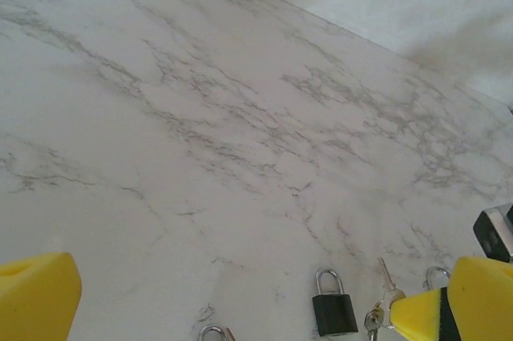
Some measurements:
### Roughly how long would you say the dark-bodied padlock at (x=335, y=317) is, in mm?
54 mm

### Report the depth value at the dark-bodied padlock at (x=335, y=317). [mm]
268 mm

